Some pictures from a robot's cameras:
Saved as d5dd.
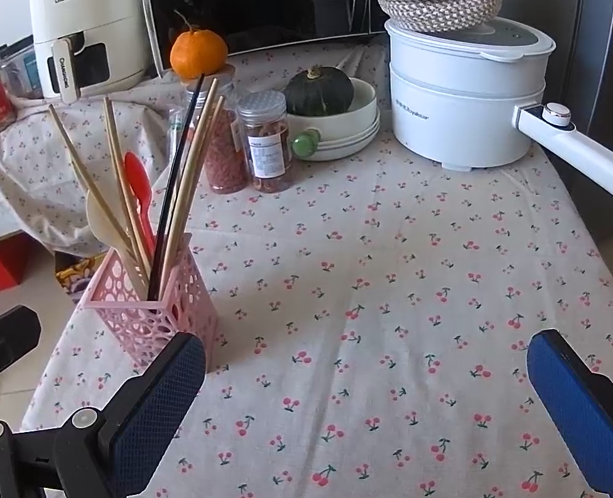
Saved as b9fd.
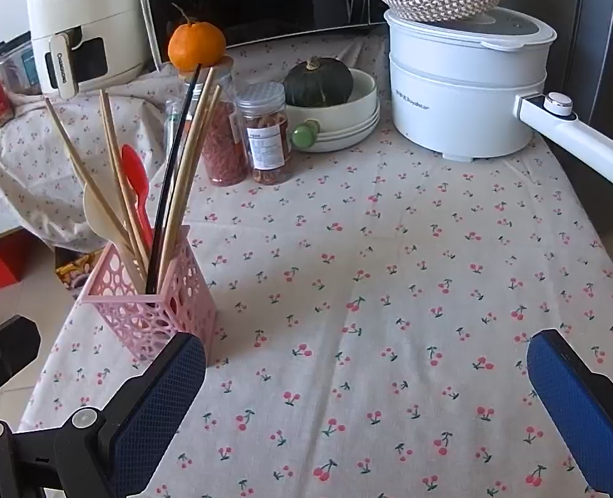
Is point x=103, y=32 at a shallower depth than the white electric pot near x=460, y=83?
No
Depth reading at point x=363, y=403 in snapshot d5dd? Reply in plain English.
11.2 inches, roughly.
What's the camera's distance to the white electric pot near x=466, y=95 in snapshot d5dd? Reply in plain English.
Its depth is about 15.7 inches.
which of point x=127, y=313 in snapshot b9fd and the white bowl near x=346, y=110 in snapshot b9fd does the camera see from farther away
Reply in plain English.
The white bowl near x=346, y=110 in snapshot b9fd is the more distant one.
